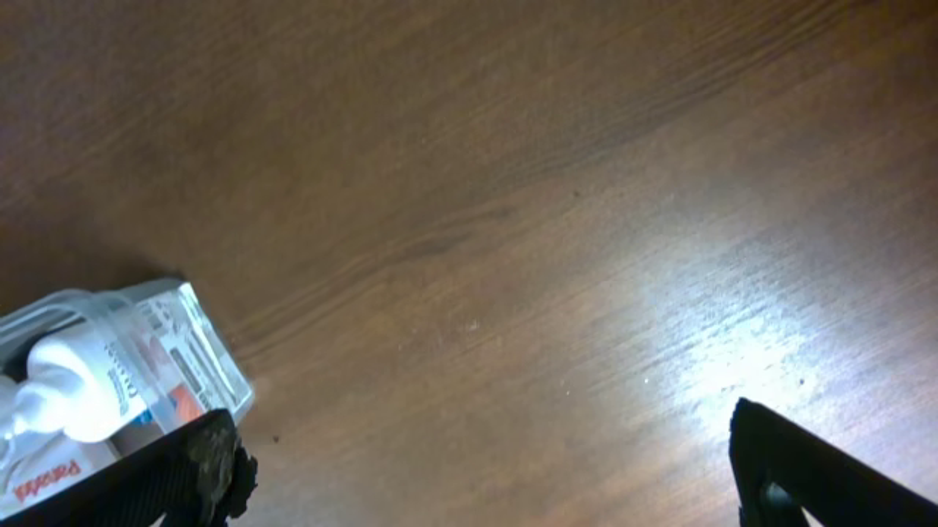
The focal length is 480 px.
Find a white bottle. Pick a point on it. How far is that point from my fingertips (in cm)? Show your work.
Where the fingertips would meet: pixel (463, 436), depth: about 9.5 cm
White bottle: pixel (79, 400), depth: about 24.5 cm
Ahead = object depth - fingertip depth = 24.5 - 9.5 = 15.0 cm
Right of the fingertips: about -20.0 cm
Down from the fingertips: about 3.7 cm
Distance = sqrt(ahead^2 + right^2 + down^2) = sqrt(15.0^2 + (-20.0)^2 + 3.7^2) = 25.3 cm
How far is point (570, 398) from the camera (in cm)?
35.6
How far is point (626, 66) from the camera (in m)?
0.31
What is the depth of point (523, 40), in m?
0.31
